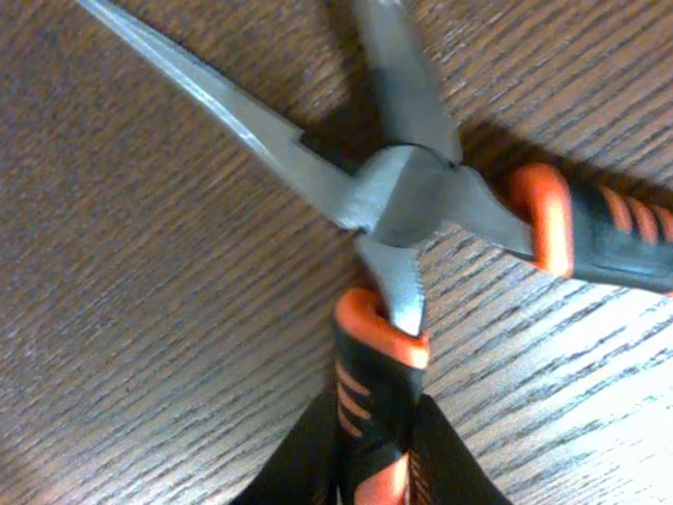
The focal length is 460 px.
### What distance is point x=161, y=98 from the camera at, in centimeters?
8.3cm

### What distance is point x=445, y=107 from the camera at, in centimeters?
7.9cm

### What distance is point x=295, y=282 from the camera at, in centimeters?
9.1cm

